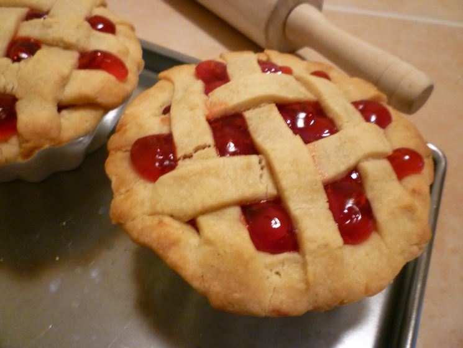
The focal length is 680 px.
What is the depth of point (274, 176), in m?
0.26
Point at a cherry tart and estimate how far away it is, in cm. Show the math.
Position in the image: (272, 182)
Edge pixels: (108, 145), (426, 220)
Size in the image = sqrt((426 - 108)**2 + (220 - 145)**2) = 327 px
Physical size ~ 12.9 cm
Depth = focal length * physical size / size in the image = 680 * 12.9 / 327 = 26.8 cm
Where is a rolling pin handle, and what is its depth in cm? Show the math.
Position in the image: (360, 58)
Edge pixels: (289, 15), (427, 98)
Size in the image = sqrt((427 - 289)**2 + (98 - 15)**2) = 161 px
Physical size ~ 8.5 cm
Depth = focal length * physical size / size in the image = 680 * 8.5 / 161 = 35.9 cm
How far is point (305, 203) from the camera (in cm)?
25.8
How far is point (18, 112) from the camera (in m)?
0.29
